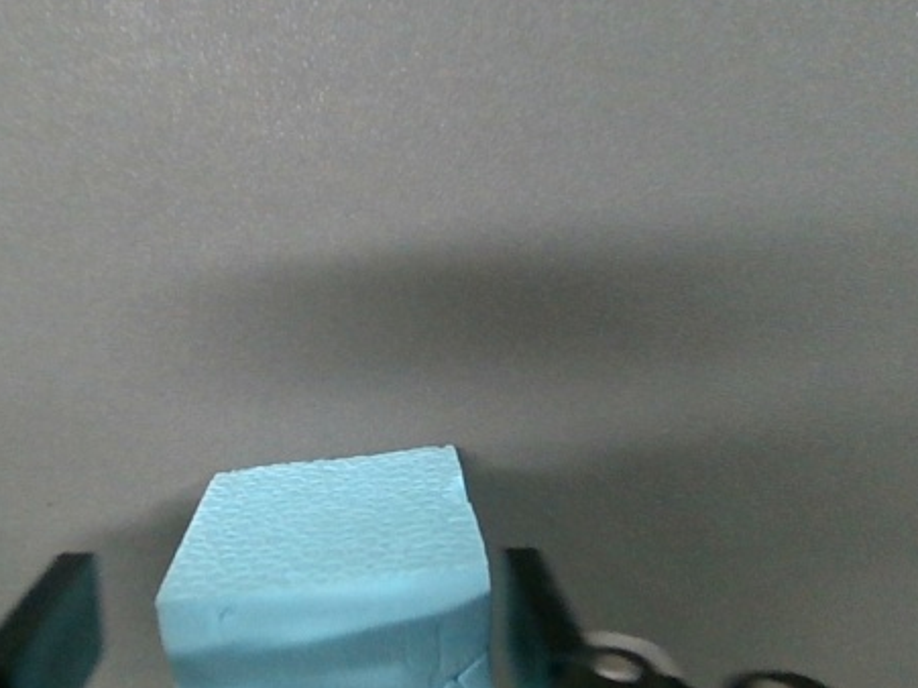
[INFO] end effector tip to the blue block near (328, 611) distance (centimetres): 3.7
